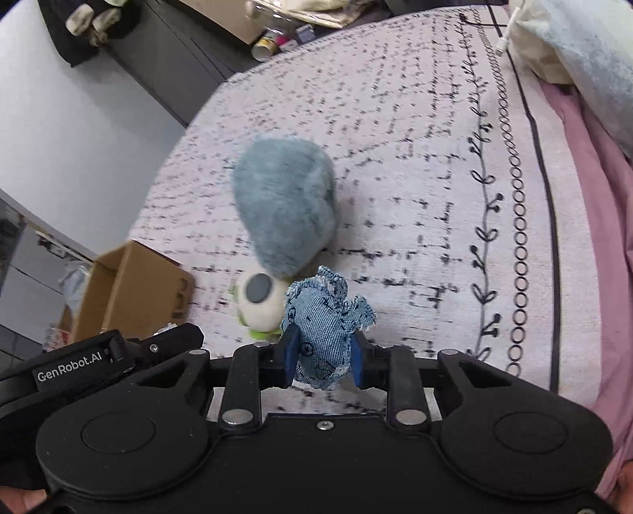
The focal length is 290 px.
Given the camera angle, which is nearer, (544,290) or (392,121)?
(544,290)

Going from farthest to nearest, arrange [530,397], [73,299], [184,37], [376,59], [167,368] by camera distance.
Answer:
[73,299] > [184,37] > [376,59] > [167,368] > [530,397]

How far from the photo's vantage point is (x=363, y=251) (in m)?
0.21

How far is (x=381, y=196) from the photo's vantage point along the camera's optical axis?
0.709ft

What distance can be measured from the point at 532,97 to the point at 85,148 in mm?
1515

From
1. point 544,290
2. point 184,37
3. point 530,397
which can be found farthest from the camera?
point 184,37

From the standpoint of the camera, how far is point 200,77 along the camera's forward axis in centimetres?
105.5

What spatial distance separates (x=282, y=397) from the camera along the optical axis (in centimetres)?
19.3

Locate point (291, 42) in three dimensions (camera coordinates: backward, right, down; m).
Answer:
(-0.613, -0.088, -0.578)

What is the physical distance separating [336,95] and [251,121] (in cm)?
15.6

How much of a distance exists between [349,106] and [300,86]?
15.0 cm

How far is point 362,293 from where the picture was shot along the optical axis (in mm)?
198

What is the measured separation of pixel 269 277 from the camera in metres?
0.21

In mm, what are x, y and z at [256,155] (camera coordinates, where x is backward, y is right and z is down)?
(-177, -44, -69)

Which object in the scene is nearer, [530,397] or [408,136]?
[530,397]

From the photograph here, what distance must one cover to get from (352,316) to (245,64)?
79.0 cm

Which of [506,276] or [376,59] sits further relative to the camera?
[376,59]

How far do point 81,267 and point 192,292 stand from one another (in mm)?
1307

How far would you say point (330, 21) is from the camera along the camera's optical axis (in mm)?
522

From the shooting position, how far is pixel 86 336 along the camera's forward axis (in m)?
0.28

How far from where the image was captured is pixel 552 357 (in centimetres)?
12.9

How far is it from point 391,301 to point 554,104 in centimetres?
24.6

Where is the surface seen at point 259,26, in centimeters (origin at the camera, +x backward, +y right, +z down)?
(-63.7, -19.1, -68.3)
